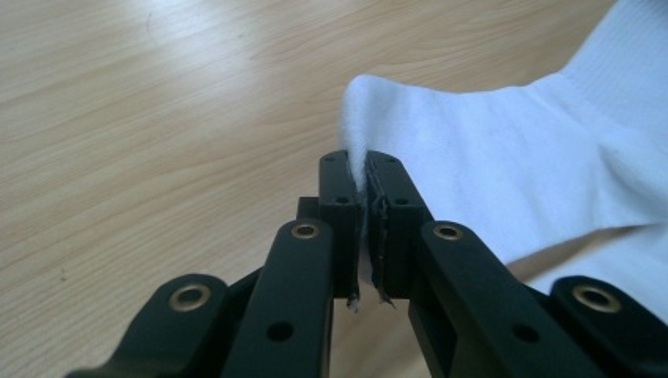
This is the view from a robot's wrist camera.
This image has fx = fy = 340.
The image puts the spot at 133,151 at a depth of 18.6 cm.
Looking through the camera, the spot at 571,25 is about 26.3 cm away.
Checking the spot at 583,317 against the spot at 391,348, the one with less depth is the spot at 583,317.
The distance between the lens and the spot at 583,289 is 6.1 cm.
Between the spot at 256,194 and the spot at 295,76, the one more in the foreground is the spot at 256,194.
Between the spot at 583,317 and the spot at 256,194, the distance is 14.6 cm.
